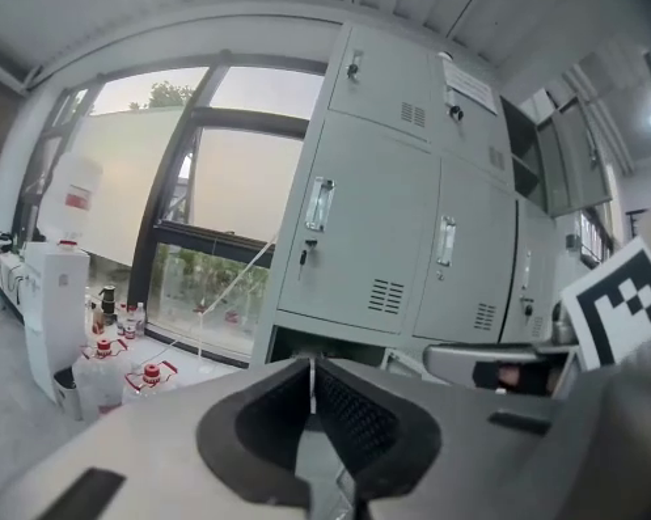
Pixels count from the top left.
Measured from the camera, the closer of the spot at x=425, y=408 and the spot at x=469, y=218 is the spot at x=425, y=408.
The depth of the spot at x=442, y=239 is 16 inches.
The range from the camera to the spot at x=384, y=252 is 15 inches.
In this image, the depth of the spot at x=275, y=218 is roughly 44 inches.
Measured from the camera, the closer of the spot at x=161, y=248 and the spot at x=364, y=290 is the spot at x=364, y=290.
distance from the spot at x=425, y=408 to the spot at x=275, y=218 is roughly 45 inches
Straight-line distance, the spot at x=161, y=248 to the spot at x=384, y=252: 52 inches.
